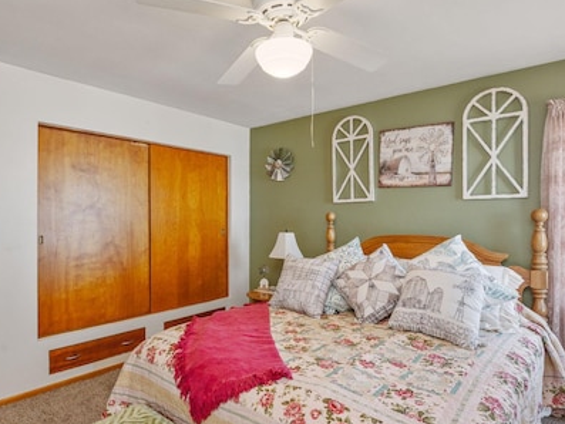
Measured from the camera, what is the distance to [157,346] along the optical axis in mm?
1913

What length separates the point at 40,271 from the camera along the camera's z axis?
2777 mm

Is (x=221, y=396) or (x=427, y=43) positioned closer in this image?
(x=221, y=396)

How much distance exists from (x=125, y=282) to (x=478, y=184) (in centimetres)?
306

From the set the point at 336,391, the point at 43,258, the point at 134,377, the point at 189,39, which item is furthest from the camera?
the point at 43,258

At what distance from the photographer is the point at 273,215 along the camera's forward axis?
14.2 feet

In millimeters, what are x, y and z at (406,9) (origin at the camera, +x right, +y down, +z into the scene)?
(623, -1036, 2067)

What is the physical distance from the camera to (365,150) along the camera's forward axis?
3.65 meters

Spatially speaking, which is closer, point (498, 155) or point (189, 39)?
point (189, 39)

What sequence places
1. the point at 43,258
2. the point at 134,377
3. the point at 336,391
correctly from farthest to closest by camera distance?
the point at 43,258 → the point at 134,377 → the point at 336,391

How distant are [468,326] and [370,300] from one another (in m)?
0.59

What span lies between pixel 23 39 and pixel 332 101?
8.05 ft

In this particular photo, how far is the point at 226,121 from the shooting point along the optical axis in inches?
168

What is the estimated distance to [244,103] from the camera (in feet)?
11.8

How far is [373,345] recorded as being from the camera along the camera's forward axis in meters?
2.01

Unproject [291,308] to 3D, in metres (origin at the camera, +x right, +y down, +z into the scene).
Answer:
(0.05, 0.68, 2.66)

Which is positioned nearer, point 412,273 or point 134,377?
point 134,377

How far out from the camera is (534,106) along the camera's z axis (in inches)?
114

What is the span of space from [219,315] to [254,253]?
215cm

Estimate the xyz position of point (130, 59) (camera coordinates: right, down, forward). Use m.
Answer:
(-1.04, -1.03, 2.55)

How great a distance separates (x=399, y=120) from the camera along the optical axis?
347 cm

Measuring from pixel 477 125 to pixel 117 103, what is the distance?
2.94m

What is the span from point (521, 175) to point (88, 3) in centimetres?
300
